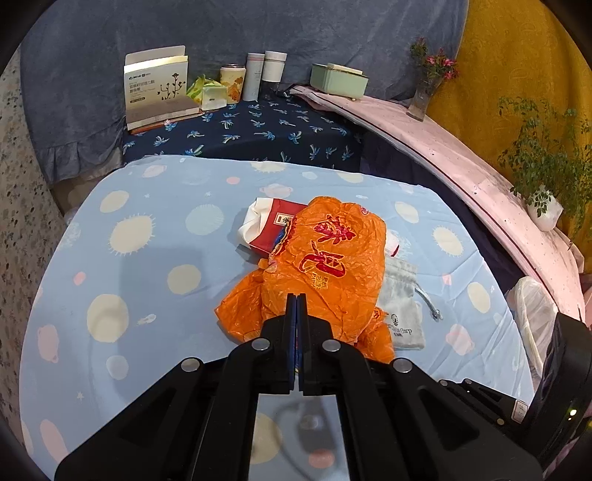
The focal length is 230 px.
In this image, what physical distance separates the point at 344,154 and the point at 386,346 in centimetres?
67.4

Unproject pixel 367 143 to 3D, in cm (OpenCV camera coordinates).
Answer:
(24.7, -33.7, 71.3)

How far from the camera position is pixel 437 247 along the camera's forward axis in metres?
0.295

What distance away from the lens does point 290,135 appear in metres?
0.534

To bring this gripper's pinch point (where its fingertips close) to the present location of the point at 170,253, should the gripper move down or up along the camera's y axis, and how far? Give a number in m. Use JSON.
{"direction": "up", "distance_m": 0.021}

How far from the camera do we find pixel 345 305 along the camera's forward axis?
15.8cm

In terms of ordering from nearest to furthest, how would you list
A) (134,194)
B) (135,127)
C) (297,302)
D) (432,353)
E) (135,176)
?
(297,302)
(432,353)
(134,194)
(135,176)
(135,127)

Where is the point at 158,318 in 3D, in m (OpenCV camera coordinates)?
(-0.122, 0.069, 0.164)

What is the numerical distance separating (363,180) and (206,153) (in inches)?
12.25

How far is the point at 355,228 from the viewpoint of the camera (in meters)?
0.186

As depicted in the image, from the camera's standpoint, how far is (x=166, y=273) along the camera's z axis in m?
0.195

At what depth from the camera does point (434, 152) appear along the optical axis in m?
0.480

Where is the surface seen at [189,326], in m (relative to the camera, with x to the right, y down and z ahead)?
(-0.090, 0.072, 0.168)

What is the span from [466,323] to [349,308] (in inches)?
7.46

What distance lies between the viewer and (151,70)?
0.425 m

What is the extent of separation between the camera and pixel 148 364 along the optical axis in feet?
0.445

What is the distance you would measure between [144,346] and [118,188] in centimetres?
25.8

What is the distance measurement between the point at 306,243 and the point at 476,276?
0.292 metres

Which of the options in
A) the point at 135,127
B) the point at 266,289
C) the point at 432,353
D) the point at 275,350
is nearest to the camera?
the point at 275,350

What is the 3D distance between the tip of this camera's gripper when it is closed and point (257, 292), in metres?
0.050

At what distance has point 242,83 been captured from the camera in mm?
626

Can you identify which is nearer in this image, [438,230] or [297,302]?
[297,302]

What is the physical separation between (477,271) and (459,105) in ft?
3.384

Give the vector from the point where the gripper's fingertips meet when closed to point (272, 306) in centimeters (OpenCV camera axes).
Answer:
(-1.6, 1.1, 2.0)

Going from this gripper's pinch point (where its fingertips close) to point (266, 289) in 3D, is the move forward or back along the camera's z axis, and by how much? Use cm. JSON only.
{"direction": "forward", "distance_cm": 2.6}

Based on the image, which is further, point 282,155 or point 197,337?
point 282,155

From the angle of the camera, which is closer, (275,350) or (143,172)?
(275,350)
